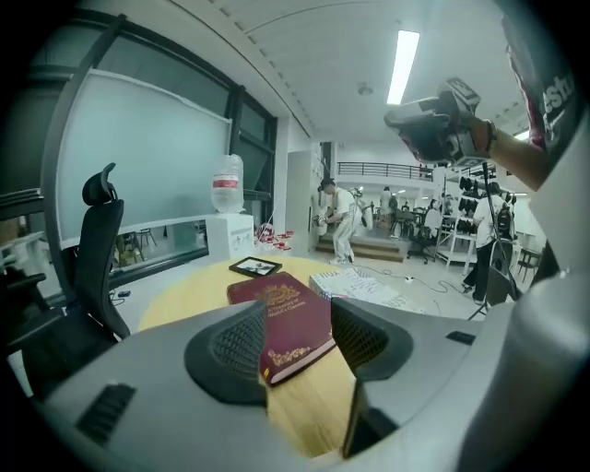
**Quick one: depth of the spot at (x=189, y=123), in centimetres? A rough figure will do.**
94 cm

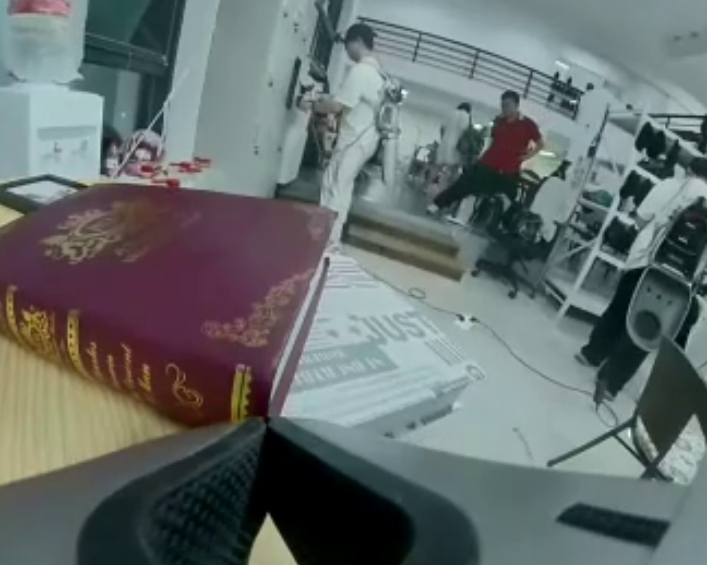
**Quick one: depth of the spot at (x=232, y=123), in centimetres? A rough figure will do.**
184 cm

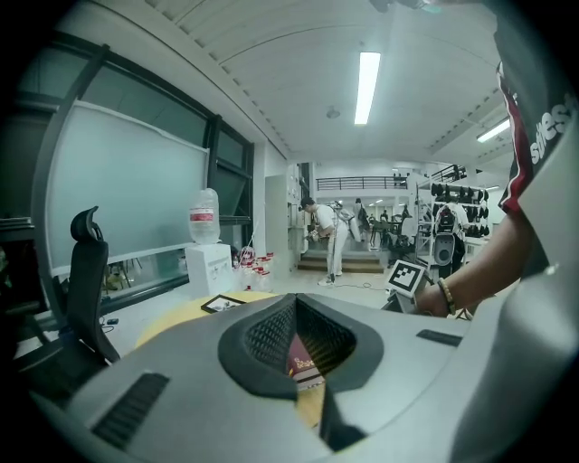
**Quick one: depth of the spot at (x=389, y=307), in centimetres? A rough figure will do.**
21 cm

